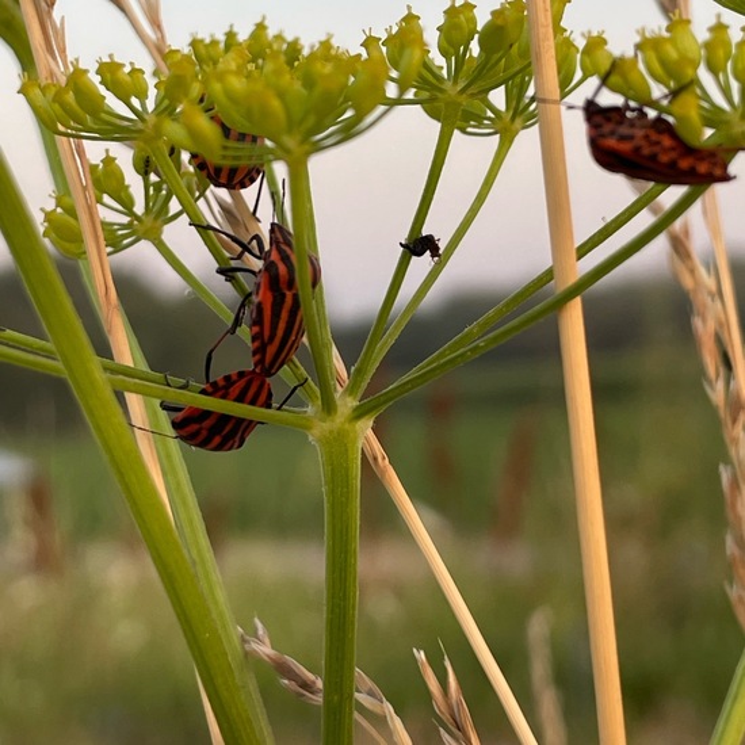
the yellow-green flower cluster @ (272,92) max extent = 1.4 cm.
